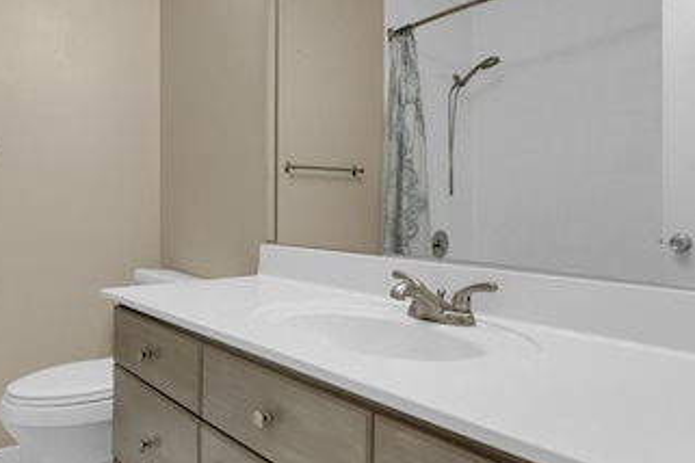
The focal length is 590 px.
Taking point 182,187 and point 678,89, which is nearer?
point 678,89

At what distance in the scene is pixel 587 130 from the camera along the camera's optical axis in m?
1.13

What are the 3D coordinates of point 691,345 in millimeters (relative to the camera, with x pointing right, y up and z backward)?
(500, -166, -996)

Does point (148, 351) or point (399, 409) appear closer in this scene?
point (399, 409)

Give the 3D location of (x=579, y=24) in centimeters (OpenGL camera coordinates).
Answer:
(41, 38, -115)

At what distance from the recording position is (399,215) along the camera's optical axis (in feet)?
4.89

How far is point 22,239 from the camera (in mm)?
2009

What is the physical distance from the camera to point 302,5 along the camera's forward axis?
170 cm

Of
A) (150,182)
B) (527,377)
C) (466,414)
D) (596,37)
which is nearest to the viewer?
(466,414)

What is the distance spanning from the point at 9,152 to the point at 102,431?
105 centimetres

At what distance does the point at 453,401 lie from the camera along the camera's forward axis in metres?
0.74

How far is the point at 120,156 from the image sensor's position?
7.38 feet

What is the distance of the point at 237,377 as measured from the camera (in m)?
1.04

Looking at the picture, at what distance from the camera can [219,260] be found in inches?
80.3

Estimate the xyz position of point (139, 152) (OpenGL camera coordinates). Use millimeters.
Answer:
(-869, 329, -2306)

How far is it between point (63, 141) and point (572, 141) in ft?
5.82

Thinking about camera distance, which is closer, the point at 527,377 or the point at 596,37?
the point at 527,377

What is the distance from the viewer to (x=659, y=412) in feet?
2.48

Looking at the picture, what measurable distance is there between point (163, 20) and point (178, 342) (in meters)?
1.63

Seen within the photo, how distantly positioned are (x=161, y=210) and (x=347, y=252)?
1.11m

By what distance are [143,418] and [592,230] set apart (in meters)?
1.02

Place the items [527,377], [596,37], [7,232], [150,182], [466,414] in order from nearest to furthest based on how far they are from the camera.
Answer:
[466,414] → [527,377] → [596,37] → [7,232] → [150,182]

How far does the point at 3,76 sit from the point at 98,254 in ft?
2.50
